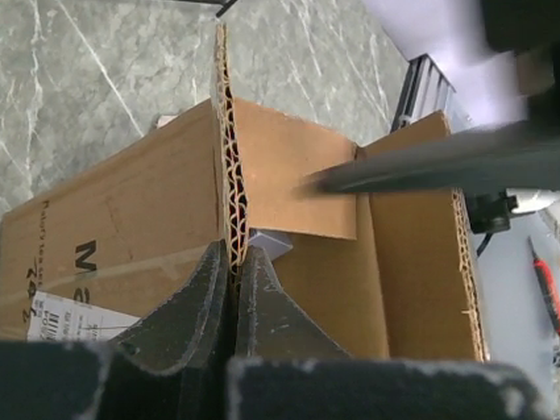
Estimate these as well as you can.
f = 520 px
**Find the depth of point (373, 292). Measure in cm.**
25.1 centimeters

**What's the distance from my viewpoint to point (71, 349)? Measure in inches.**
1.3 inches

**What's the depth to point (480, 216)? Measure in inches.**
23.5 inches

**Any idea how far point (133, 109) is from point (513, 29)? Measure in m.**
0.331 meters

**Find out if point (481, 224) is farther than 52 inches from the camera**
nope

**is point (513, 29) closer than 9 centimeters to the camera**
nope

